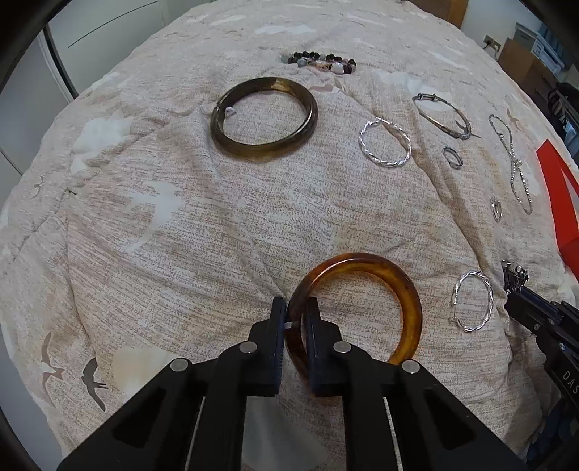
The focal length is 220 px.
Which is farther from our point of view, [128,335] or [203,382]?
[128,335]

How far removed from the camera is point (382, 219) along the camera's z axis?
0.12 meters

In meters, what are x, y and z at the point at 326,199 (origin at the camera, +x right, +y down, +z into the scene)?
(0.018, -0.027, 0.122)

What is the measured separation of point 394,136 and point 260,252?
0.408ft

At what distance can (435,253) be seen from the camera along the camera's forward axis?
0.370ft

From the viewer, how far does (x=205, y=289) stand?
10.5 cm

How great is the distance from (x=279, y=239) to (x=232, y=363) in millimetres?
66

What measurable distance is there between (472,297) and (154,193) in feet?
0.69

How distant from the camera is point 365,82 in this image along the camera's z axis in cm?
16.3

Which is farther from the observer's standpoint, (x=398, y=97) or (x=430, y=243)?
(x=398, y=97)

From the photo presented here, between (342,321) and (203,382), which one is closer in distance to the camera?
(203,382)

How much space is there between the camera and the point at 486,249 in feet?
0.36

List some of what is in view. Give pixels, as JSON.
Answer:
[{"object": "amber bangle", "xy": [405, 290]}, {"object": "dark olive bangle", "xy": [263, 118]}]

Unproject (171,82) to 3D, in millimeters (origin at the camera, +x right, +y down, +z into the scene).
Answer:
(-128, -171, 158)

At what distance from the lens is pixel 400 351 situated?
9.9cm

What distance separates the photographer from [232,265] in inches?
4.32

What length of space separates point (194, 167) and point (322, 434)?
16.9cm

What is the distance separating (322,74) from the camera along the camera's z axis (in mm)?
166
